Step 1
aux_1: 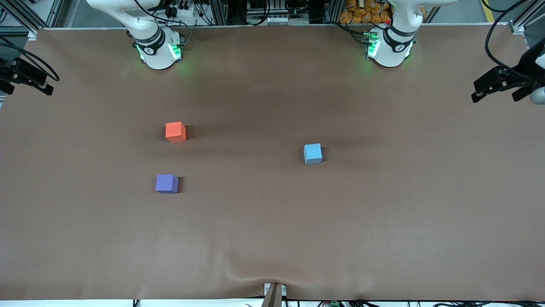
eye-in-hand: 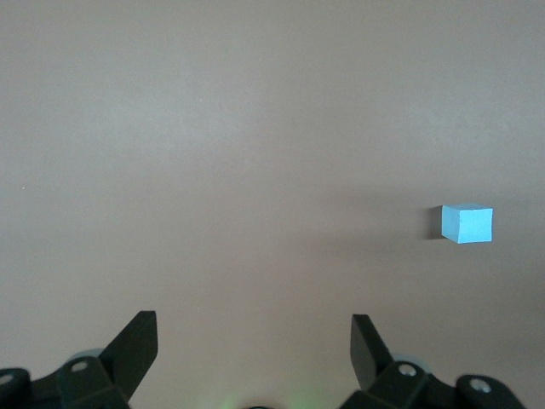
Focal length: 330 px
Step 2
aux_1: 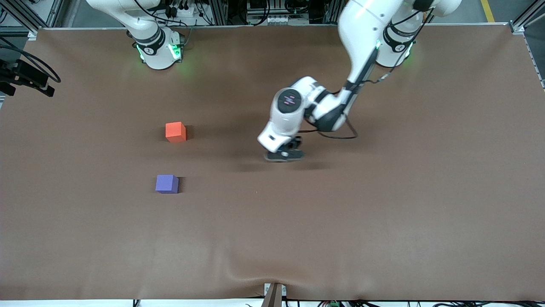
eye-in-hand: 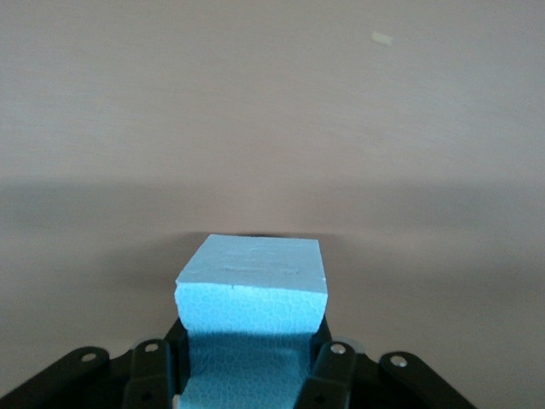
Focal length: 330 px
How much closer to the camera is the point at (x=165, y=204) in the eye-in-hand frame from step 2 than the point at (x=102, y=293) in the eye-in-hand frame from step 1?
46.8 cm

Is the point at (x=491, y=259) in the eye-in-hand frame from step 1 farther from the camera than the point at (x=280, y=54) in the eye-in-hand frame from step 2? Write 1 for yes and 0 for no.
1

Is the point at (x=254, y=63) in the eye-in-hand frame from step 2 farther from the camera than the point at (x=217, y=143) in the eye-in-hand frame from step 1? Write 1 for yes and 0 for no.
0

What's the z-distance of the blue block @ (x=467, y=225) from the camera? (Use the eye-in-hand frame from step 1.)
57.1 cm

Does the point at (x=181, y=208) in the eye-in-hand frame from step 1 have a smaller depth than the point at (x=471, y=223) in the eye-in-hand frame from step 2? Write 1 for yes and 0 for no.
0

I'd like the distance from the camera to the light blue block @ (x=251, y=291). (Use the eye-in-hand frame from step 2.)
12.2 cm

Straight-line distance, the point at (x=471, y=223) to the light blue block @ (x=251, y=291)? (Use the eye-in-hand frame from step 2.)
16.5 cm

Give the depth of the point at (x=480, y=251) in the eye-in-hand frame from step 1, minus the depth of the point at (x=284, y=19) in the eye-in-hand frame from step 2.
45.5 cm

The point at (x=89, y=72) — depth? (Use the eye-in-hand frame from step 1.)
60.3 cm

